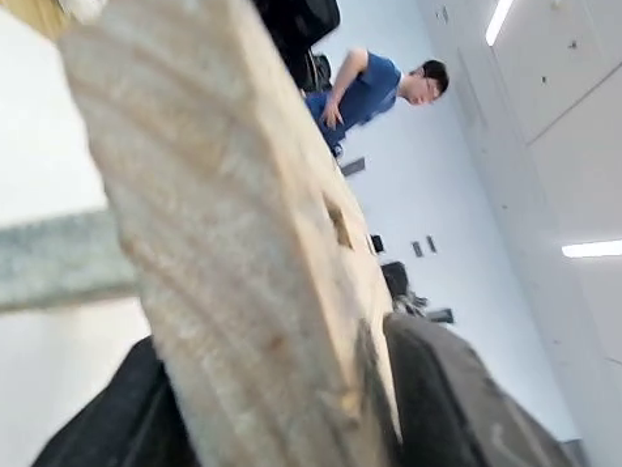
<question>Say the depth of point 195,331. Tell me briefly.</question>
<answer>The distance from the camera to point 195,331 is 6.0 cm.</answer>
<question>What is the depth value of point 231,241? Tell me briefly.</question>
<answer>Point 231,241 appears at a camera distance of 6.1 cm.</answer>
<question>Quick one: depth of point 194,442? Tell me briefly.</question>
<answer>Looking through the camera, point 194,442 is about 5.9 cm away.</answer>
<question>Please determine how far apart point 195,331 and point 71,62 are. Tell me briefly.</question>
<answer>The 3D distance between point 195,331 and point 71,62 comes to 4.8 cm.</answer>
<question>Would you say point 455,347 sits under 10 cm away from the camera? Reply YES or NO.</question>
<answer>YES.</answer>
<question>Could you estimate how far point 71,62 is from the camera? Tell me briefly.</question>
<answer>The camera is separated from point 71,62 by 6.7 cm.</answer>
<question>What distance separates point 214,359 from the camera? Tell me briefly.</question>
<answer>Point 214,359 sits 5.9 cm from the camera.</answer>
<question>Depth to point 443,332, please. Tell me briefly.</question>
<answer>The camera is separated from point 443,332 by 7.6 cm.</answer>
